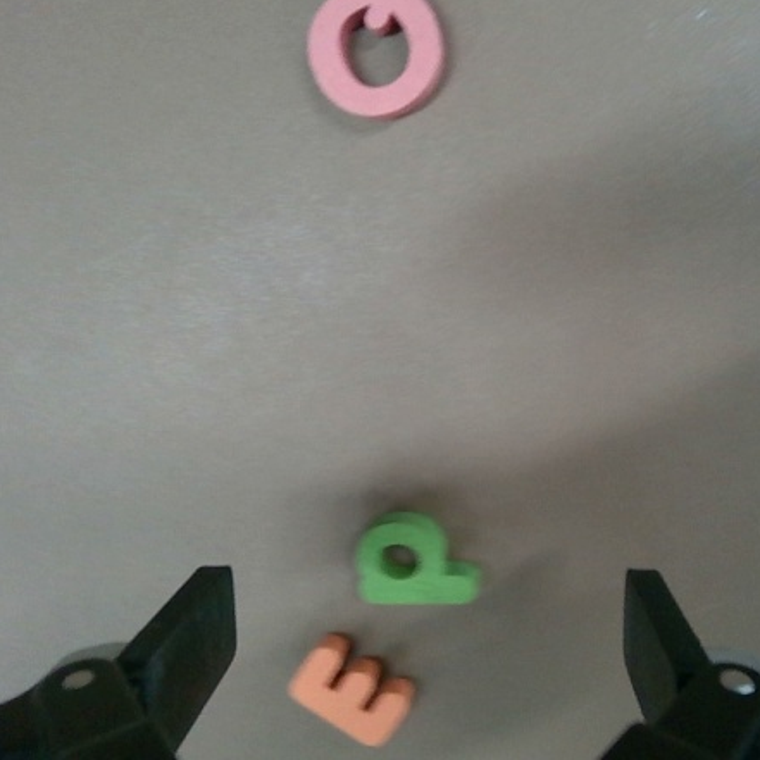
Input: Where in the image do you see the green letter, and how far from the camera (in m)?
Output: (414, 564), 0.190 m
